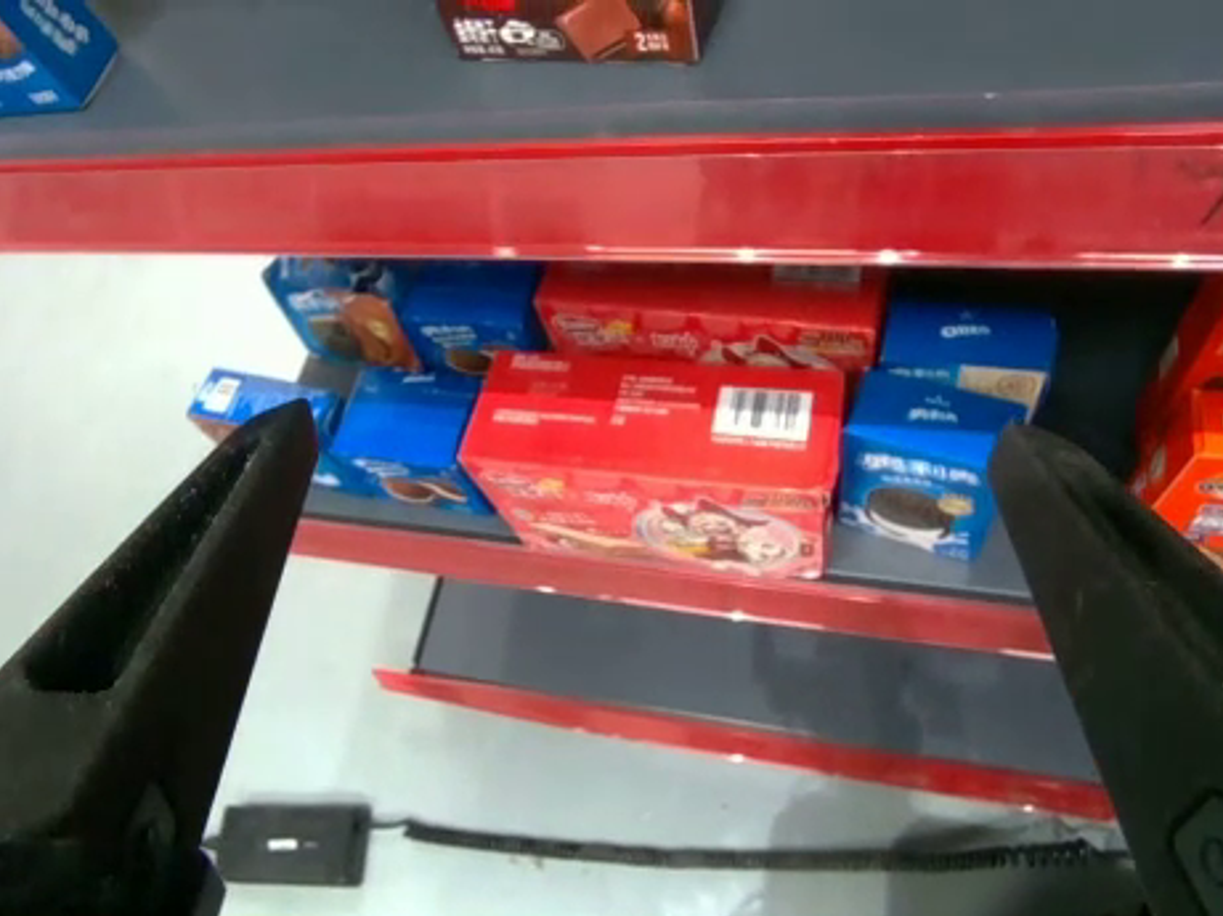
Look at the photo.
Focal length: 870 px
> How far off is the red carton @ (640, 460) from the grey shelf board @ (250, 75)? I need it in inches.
11.8in
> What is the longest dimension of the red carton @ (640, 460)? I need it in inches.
9.4in
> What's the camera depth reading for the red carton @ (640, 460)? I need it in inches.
21.3in
